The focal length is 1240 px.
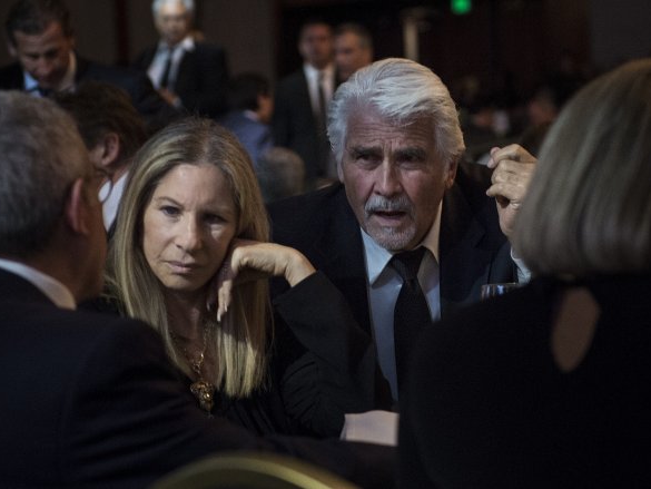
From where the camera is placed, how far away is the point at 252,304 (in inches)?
108

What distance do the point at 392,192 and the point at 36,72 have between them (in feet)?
8.68

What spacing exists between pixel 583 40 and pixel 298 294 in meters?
11.9

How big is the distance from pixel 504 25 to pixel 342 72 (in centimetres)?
726

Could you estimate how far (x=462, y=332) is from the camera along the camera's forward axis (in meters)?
1.66

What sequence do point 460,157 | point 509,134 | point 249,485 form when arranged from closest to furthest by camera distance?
point 249,485 → point 460,157 → point 509,134

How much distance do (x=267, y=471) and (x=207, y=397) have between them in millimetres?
1145

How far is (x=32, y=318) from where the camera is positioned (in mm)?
1736

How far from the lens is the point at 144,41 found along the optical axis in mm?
12004

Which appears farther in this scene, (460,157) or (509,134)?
(509,134)

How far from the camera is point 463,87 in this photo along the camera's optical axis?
1372cm

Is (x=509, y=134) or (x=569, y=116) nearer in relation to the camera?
(x=569, y=116)

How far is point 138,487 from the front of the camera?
5.66ft

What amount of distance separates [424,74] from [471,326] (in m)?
1.55

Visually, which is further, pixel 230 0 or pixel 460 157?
pixel 230 0

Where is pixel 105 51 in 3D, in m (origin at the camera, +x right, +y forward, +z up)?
(-2.14, 11.98, 1.87)

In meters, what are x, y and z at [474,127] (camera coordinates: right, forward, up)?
(1.16, 9.61, 0.91)

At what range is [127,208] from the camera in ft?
8.92

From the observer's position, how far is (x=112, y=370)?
167cm

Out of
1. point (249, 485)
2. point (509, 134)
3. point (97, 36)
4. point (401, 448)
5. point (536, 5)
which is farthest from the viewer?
point (536, 5)

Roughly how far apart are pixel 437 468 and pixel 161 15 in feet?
19.8

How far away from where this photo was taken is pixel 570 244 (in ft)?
5.32

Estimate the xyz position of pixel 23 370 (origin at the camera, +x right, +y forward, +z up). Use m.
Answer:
(-0.41, 1.68, -0.17)
